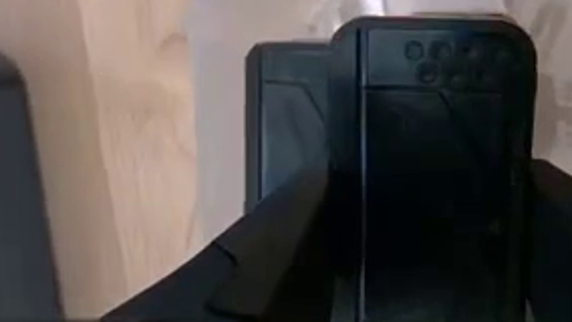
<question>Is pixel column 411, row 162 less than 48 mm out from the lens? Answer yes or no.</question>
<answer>No.</answer>
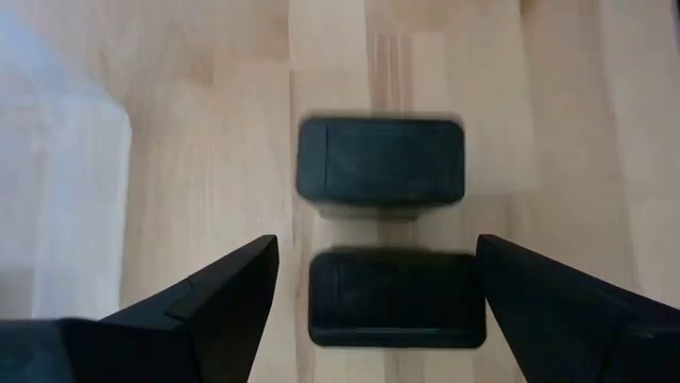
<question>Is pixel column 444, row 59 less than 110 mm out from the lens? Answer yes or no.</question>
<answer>No.</answer>
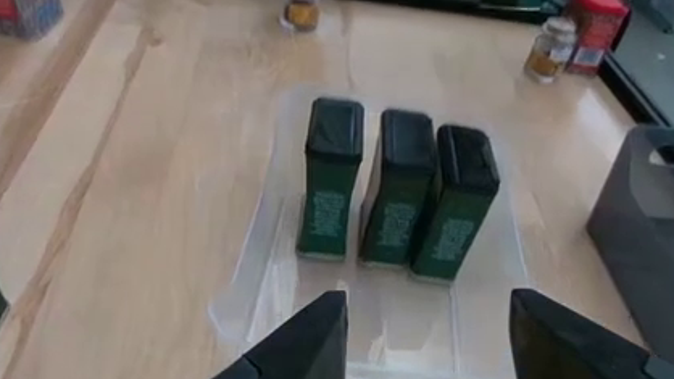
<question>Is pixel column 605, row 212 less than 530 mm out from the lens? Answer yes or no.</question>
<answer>Yes.</answer>
